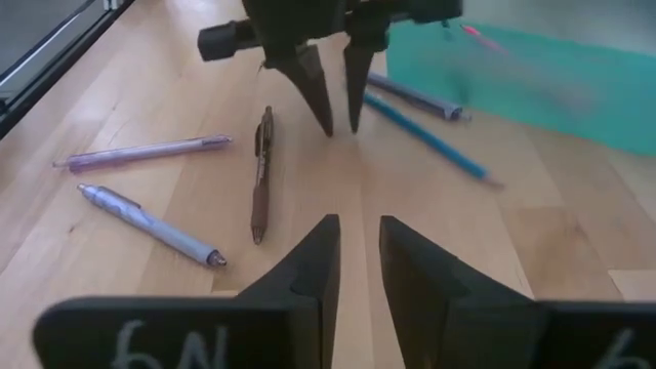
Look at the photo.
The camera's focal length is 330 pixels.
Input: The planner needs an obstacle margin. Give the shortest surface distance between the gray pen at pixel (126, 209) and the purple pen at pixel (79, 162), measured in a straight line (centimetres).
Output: 2.8
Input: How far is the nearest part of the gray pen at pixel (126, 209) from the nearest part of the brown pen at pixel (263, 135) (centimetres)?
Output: 2.3
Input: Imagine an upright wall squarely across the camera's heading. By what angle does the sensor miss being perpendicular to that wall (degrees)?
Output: 41
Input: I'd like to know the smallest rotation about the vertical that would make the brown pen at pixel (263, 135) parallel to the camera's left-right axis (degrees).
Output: 87
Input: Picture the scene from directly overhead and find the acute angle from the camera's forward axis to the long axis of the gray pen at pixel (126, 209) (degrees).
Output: 59
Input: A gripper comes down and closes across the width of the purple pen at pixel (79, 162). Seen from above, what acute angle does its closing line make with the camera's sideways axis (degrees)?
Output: 83
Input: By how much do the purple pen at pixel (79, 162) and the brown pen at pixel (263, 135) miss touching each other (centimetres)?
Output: 2.0
